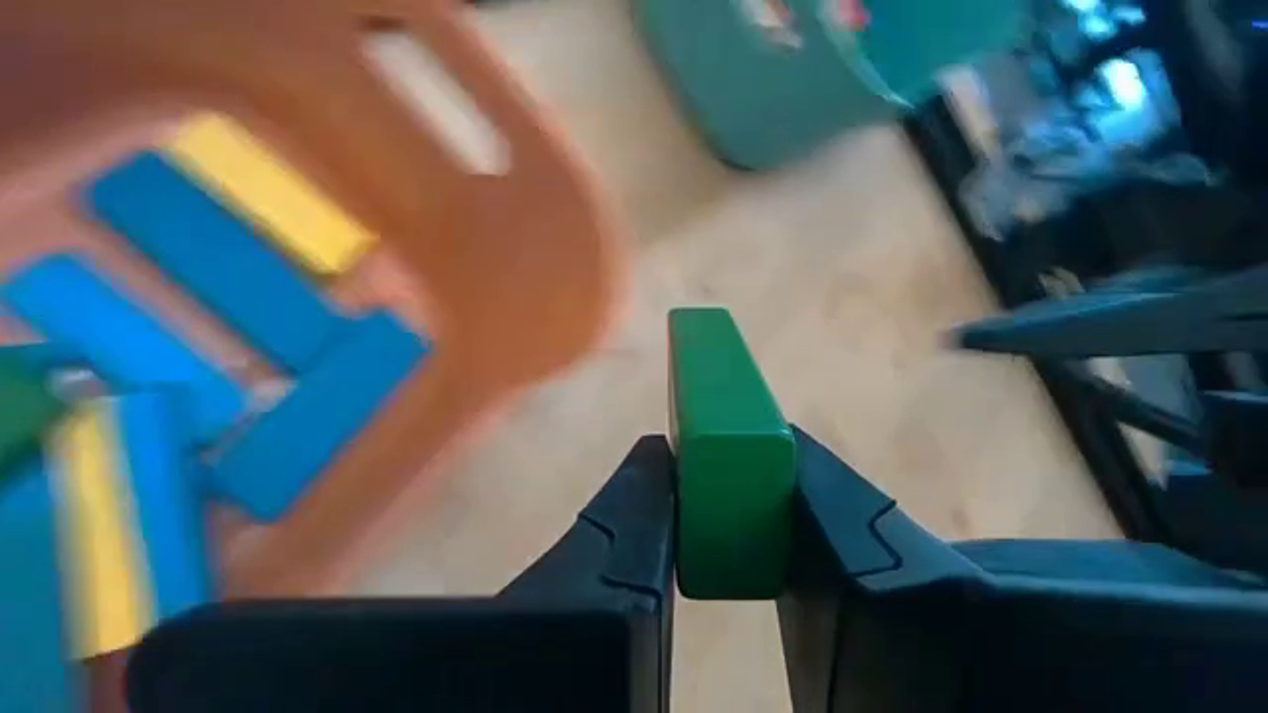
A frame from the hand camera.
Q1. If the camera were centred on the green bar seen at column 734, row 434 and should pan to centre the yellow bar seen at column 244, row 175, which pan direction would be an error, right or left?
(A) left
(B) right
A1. (B) right

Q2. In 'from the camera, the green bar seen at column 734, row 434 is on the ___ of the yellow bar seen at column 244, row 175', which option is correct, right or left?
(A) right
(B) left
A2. (A) right

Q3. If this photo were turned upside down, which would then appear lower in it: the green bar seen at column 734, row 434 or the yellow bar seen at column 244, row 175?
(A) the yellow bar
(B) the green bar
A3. (A) the yellow bar

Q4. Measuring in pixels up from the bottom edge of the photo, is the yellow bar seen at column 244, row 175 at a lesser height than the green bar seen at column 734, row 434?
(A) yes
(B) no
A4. (B) no

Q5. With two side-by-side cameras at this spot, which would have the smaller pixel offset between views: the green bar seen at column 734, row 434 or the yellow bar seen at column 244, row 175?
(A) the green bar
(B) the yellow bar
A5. (B) the yellow bar

